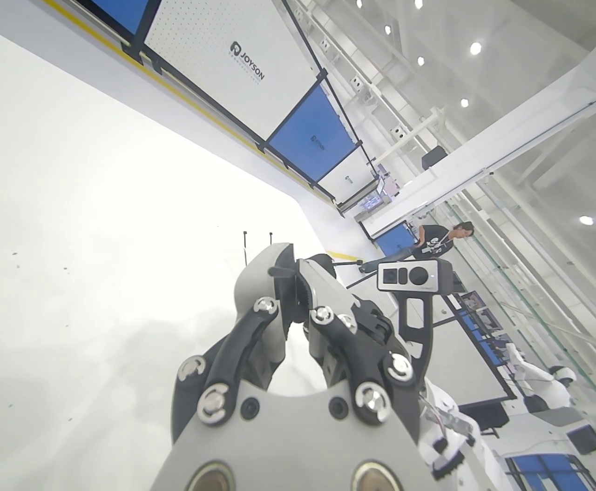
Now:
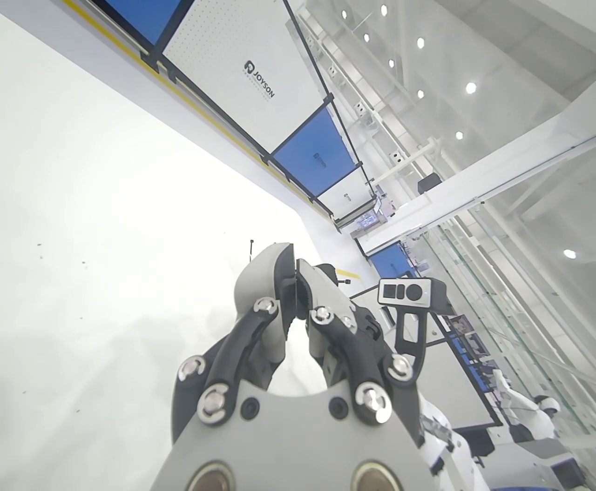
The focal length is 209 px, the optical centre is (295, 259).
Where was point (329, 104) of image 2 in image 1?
[323, 81]
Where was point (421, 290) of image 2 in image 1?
[426, 273]
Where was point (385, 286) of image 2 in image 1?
[385, 271]
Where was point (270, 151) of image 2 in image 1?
[265, 138]
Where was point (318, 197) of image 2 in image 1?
[319, 182]
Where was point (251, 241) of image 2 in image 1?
[244, 232]
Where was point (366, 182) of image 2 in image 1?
[367, 162]
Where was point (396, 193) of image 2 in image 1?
[400, 171]
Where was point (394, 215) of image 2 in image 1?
[399, 195]
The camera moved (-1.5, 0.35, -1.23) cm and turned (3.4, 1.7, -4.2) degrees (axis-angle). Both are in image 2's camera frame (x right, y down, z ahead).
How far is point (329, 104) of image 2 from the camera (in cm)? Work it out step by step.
In image 1: (323, 81)
Lens distortion: small
Without the rotation = (323, 81) rotated by (-3.4, -1.7, 4.2) degrees = (327, 104)
Disparity in x = 327 - 329 = -2 px, too small to triangulate
Estimated depth: about 206.9 cm
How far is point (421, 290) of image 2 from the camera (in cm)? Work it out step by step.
In image 1: (426, 273)
Lens distortion: small
Without the rotation = (426, 273) rotated by (-3.4, -1.7, 4.2) degrees = (417, 294)
Disparity in x = 417 - 421 = -4 px, too small to triangulate
Estimated depth: about 22.7 cm
